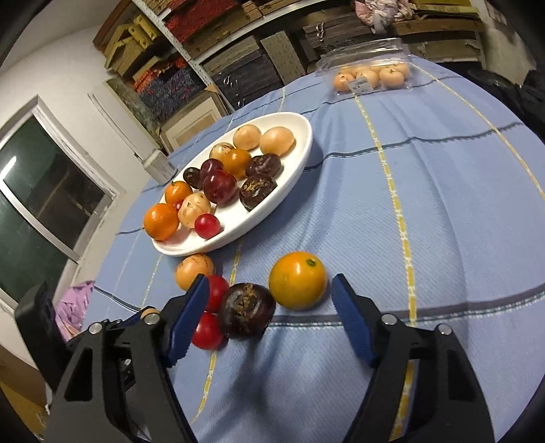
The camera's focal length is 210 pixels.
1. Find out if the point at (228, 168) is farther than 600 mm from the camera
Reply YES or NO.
NO
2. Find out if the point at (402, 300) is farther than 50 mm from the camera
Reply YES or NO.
YES
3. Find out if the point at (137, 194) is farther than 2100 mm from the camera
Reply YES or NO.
NO
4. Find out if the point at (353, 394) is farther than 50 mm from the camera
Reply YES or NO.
YES
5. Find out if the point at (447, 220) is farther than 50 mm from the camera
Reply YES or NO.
YES
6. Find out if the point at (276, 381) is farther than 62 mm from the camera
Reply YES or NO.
YES
